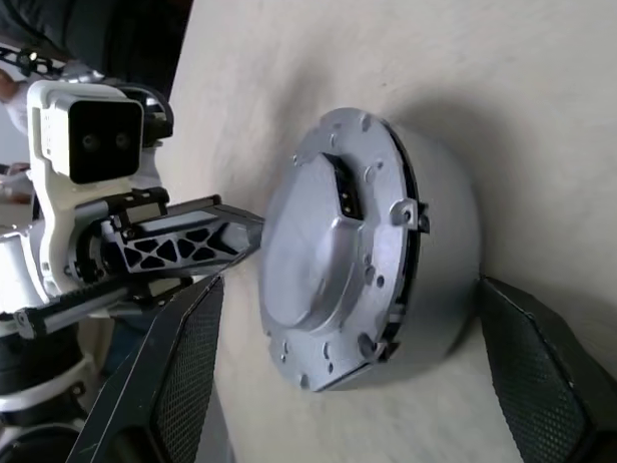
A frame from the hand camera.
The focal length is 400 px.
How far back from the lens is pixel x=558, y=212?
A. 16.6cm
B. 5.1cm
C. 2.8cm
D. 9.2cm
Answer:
D
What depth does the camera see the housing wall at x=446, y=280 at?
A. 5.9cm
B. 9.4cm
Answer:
B
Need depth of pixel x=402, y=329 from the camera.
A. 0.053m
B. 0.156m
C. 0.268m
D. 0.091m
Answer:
D
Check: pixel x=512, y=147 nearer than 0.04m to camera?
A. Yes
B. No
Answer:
B
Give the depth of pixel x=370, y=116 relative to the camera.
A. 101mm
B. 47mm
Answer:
A
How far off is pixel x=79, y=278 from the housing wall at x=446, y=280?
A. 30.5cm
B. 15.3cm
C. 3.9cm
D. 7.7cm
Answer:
B
